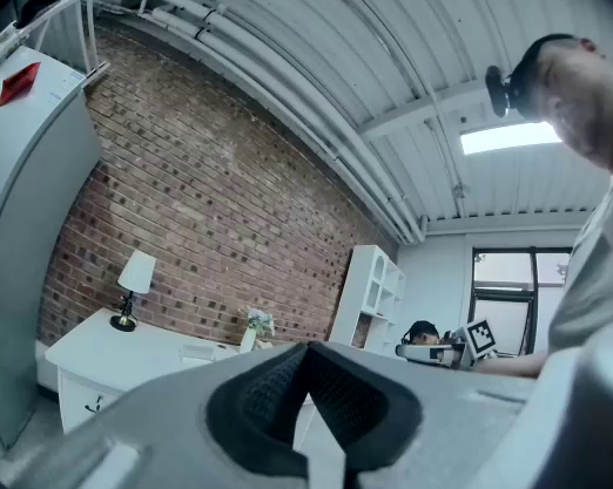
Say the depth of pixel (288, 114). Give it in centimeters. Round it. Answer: Its depth is about 129 centimetres.
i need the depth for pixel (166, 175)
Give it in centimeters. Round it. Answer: Its depth is about 88 centimetres.
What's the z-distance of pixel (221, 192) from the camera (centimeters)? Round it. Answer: 110 centimetres from the camera.
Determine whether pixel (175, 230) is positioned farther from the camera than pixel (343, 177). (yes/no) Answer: No
